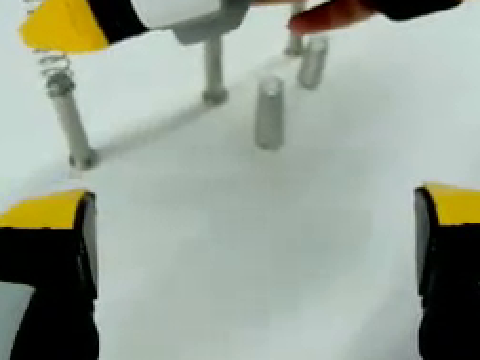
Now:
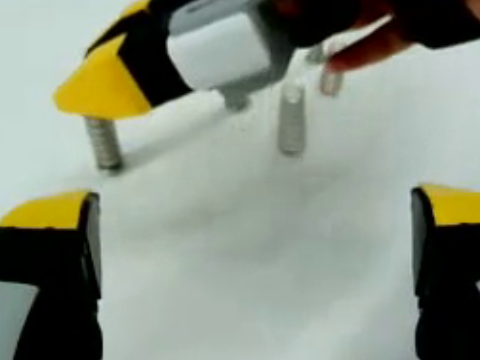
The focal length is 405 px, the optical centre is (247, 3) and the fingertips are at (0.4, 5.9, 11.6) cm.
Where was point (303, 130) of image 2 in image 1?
[283, 123]
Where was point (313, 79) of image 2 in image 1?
[292, 72]
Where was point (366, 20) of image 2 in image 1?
out of view
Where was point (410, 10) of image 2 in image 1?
out of view
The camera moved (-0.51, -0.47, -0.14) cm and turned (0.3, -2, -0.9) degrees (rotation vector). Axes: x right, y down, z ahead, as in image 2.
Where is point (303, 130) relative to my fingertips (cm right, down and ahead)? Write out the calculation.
Same point in image 1: (283, 123)
Lens distortion: small
Without the rotation = (283, 123) rotated by (-0.3, 2, 0.9) degrees = (295, 126)
Parallax in x = 295 - 303 = -8 px, too small to triangulate
Estimated depth: about 23.3 cm
Right of the camera: about 3.4 cm
Down from the camera: about 7.6 cm
Offset = (right, down, depth) - fingertips = (3.4, 7.6, 23.3) - (0.4, 5.9, 11.6) = (3.0, 1.7, 11.7) cm
Between the fingers? no
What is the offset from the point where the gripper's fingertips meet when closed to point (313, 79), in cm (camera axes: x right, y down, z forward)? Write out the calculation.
Same point in image 1: (292, 72)
Lens distortion: small
Without the rotation = (292, 72) rotated by (-0.3, 2, 0.9) degrees = (305, 75)
Parallax in x = 305 - 313 = -8 px, too small to triangulate
Estimated depth: about 29.1 cm
Right of the camera = (x - centre x) * depth / focal length = (313 - 247) * 29.1 / 405 = 4.7 cm
Down from the camera = (y - centre y) * depth / focal length = (79 - 3) * 29.1 / 405 = 5.5 cm
Offset = (right, down, depth) - fingertips = (4.7, 5.5, 29.1) - (0.4, 5.9, 11.6) = (4.3, -0.4, 17.5) cm
Between the fingers? no
